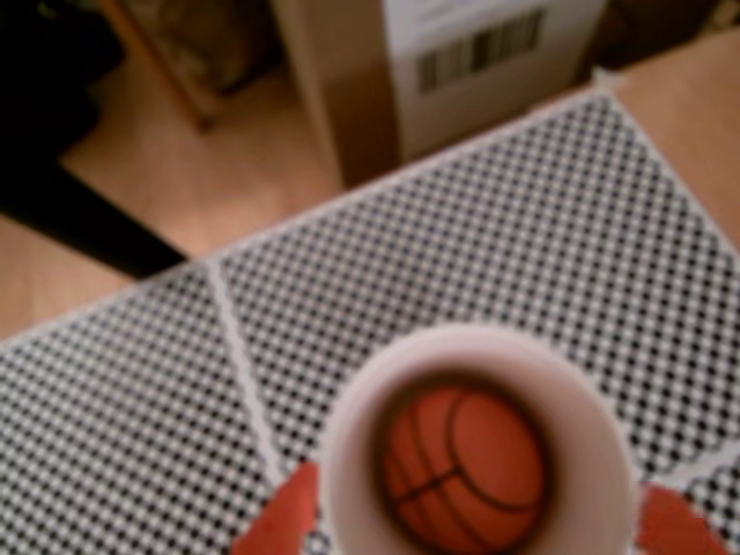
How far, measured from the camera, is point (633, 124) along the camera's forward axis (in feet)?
0.774

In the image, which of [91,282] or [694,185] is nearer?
[694,185]

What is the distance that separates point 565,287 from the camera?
21.4cm

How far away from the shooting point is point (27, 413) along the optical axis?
228 mm

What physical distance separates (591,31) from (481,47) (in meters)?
0.126

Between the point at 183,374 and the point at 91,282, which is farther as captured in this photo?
the point at 91,282

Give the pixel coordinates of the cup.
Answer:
(353, 474)

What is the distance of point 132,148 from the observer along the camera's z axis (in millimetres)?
822

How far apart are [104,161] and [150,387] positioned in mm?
790

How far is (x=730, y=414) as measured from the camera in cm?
18.7

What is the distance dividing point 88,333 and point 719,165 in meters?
0.378

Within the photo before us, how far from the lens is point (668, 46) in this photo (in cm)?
44.6

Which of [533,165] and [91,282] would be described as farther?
[91,282]

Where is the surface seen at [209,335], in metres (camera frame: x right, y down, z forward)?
(-0.090, 0.030, 0.228)

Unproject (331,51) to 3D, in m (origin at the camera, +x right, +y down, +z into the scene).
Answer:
(-0.027, -0.171, 0.298)

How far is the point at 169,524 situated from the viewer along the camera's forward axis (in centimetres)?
20.4

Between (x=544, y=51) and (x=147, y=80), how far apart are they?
83.2 centimetres

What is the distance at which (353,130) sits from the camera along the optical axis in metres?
0.382
